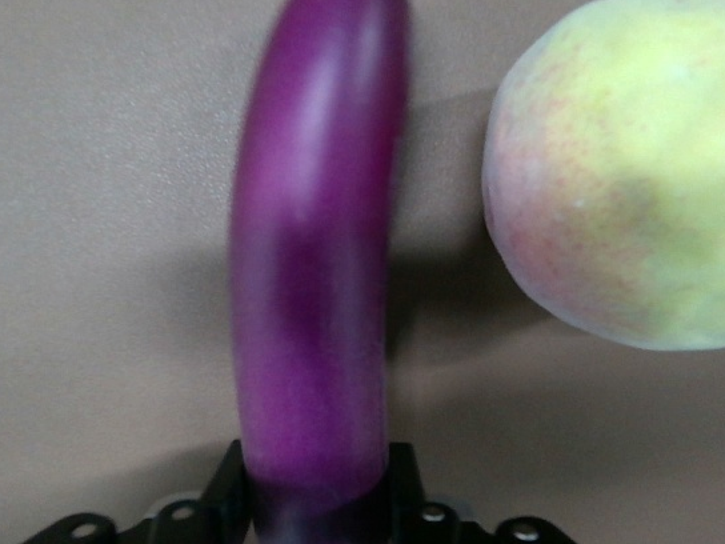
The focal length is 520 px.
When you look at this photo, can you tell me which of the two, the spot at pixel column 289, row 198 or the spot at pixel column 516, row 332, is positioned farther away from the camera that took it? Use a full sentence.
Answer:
As for the spot at pixel column 289, row 198 and the spot at pixel column 516, row 332, the farther away is the spot at pixel column 516, row 332.
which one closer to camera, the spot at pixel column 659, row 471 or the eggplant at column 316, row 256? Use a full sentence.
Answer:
Of the spot at pixel column 659, row 471 and the eggplant at column 316, row 256, the shallower in depth is the eggplant at column 316, row 256.
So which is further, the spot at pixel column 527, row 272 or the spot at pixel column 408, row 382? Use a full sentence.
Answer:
Of the spot at pixel column 527, row 272 and the spot at pixel column 408, row 382, the one with the larger depth is the spot at pixel column 408, row 382.
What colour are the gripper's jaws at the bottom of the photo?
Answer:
The gripper's jaws are black.
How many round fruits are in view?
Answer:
Just one
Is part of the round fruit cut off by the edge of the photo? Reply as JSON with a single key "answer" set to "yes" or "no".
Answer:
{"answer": "yes"}
